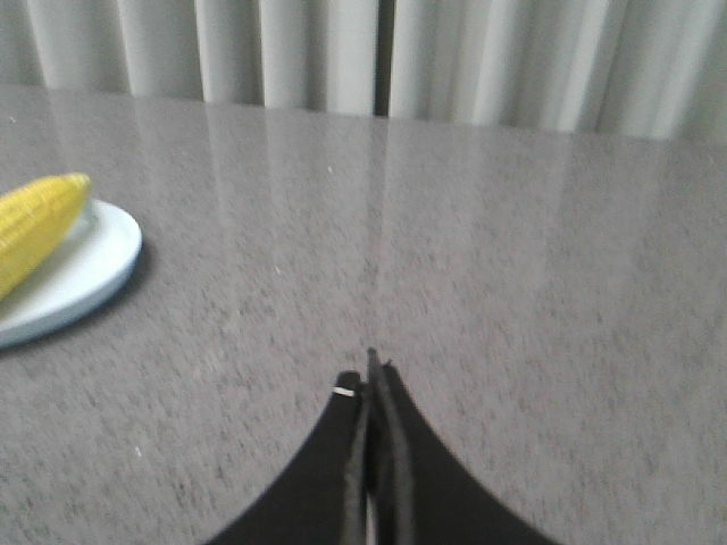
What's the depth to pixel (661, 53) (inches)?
Pixel (661, 53) sits about 26.5 inches away.
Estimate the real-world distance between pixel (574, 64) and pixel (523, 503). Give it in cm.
Around 58.6 centimetres, point to point.
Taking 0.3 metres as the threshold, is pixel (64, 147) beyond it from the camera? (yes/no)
yes
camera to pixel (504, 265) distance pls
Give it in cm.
That's 42.5 centimetres.
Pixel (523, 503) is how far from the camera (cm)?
I'd say 25.0 centimetres.
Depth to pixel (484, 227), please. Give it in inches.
18.8 inches, roughly.
